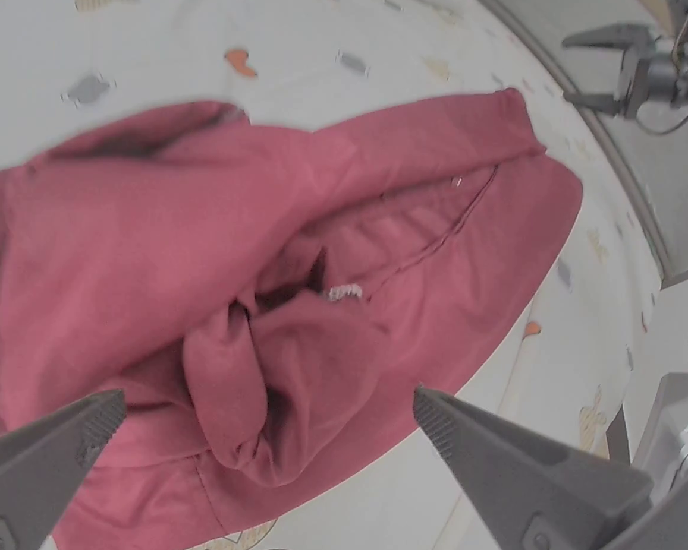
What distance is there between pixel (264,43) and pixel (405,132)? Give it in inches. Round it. 7 inches
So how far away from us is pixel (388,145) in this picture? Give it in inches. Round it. 9 inches
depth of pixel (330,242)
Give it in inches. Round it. 9 inches
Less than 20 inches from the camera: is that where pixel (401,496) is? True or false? True
